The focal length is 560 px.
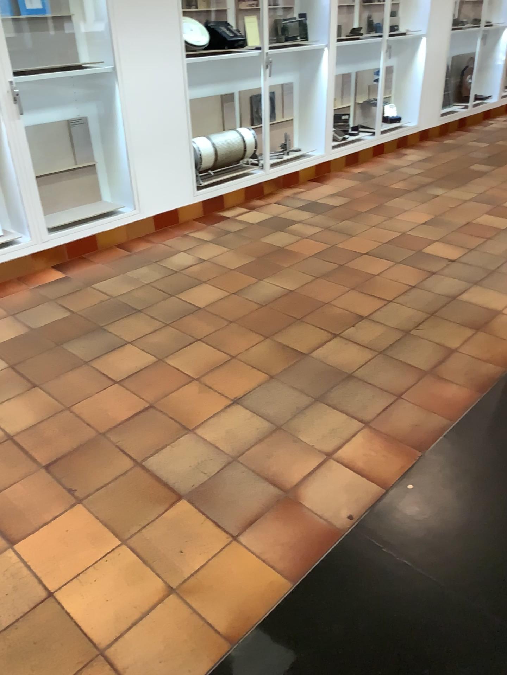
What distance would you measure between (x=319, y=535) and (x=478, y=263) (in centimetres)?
247

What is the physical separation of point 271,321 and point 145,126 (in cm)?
192

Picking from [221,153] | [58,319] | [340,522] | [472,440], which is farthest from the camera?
[221,153]

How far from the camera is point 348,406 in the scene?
2.37 m

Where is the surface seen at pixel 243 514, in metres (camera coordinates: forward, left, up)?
(1.86, 0.03, -0.61)

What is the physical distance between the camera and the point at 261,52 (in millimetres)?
4641

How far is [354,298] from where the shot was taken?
3229 millimetres

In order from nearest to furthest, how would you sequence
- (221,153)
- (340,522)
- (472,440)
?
(340,522) < (472,440) < (221,153)

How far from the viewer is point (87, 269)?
371 centimetres

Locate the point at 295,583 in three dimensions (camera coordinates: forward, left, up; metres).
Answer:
(1.63, -0.13, -0.74)

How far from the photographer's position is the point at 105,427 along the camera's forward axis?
7.45 feet

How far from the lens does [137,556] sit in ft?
5.64

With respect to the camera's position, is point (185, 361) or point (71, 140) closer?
point (185, 361)

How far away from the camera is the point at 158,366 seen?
2.66 metres

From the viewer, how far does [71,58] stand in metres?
3.78

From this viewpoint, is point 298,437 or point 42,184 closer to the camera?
point 298,437

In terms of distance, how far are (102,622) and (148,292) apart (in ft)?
6.92

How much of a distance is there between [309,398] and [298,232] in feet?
6.89

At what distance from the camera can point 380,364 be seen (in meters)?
2.63

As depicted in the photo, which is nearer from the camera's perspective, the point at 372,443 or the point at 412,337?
the point at 372,443

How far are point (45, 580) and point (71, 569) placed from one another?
0.08 meters

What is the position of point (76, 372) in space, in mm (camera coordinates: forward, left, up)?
(2637, 826, -196)

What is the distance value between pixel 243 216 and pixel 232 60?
128 centimetres
